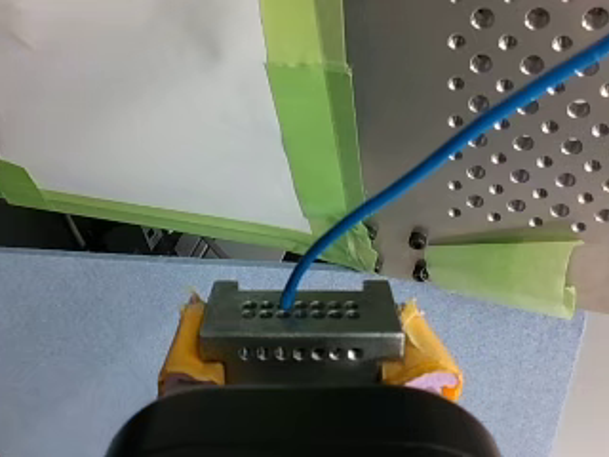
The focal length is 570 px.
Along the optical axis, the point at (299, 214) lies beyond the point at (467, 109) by 10 centimeters.
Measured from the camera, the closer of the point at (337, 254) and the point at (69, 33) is the point at (69, 33).
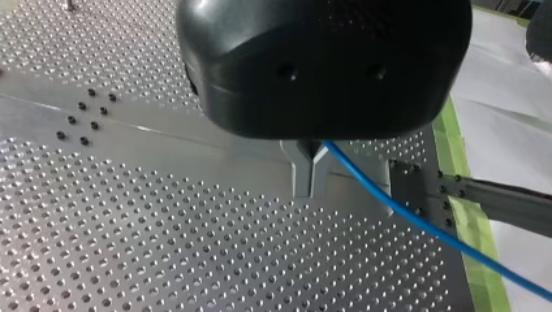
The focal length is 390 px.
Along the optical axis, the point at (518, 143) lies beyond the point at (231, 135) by 13 centimeters.
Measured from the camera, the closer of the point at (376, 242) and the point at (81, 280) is the point at (81, 280).
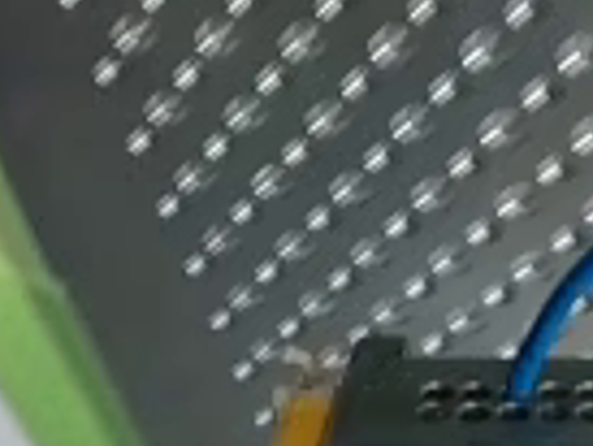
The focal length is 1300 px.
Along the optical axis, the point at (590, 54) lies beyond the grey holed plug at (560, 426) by 13 centimeters.
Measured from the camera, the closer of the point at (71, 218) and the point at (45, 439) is the point at (71, 218).
